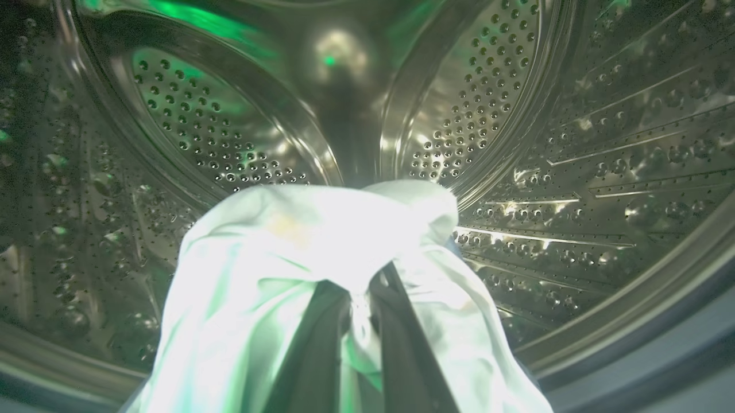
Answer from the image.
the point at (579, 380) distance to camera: 13.8 cm
